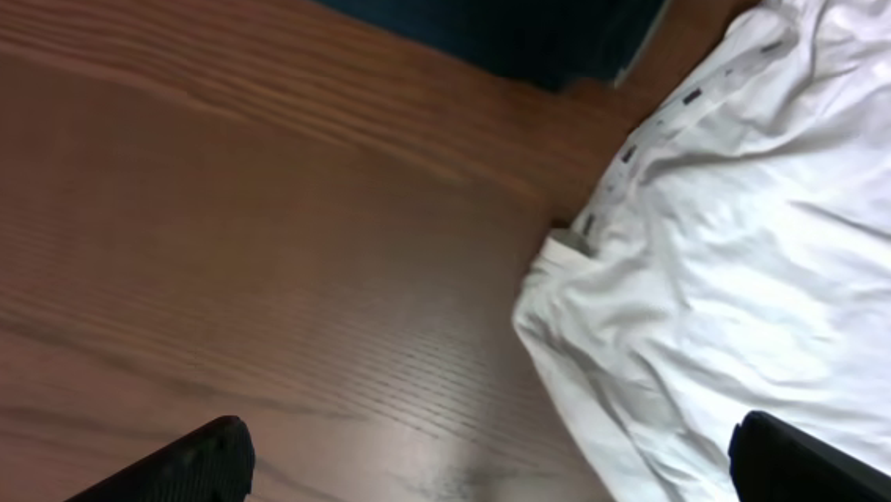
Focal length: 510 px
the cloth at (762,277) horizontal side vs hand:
Right
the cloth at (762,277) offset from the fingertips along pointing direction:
9 inches
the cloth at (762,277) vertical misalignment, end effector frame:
4 inches down
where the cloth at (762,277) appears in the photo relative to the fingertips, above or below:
Above
